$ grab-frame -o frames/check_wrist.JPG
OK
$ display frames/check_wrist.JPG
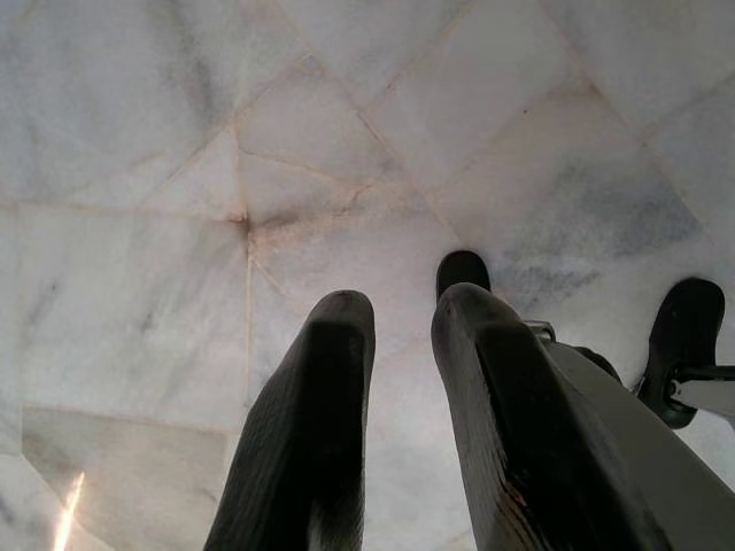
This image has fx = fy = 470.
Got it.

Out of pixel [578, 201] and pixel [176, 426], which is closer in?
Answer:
Pixel [578, 201]
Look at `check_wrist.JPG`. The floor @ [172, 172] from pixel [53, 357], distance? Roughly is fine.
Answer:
361 millimetres
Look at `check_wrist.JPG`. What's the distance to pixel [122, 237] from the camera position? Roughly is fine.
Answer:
701 millimetres
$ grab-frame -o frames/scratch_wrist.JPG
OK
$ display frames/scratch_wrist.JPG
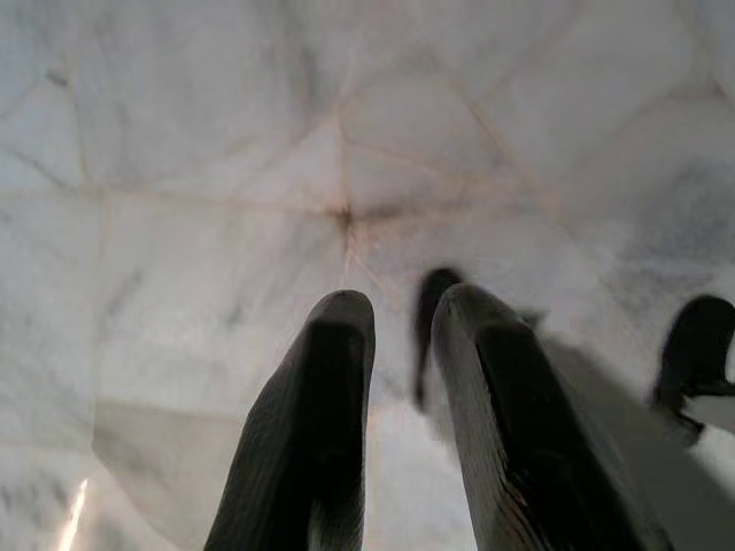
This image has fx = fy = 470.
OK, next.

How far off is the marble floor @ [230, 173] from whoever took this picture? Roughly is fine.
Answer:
665 millimetres
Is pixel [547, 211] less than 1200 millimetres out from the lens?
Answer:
Yes
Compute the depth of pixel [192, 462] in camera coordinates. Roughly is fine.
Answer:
726 millimetres
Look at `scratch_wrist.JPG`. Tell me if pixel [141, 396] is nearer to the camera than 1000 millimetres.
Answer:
Yes
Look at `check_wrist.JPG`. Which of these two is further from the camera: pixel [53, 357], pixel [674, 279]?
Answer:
Pixel [53, 357]
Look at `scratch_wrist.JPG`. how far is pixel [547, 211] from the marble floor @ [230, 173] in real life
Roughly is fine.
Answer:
438 millimetres
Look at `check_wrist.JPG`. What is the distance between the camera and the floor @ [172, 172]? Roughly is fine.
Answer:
678 millimetres
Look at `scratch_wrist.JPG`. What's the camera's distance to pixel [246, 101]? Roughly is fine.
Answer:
651 millimetres
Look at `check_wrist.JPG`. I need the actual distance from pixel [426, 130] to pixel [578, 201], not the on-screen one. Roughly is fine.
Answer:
221 millimetres
